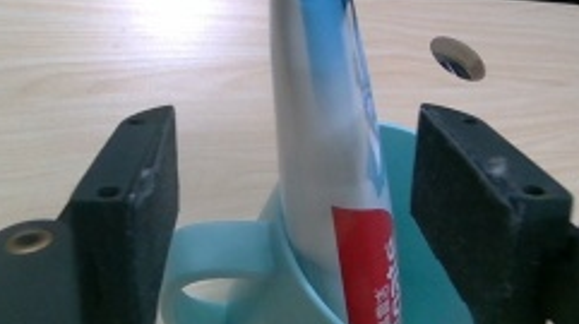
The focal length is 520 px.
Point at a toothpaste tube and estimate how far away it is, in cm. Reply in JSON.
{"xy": [335, 181], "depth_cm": 12.3}
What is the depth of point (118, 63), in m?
0.31
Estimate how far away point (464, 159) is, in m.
0.08
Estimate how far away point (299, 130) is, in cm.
11.6
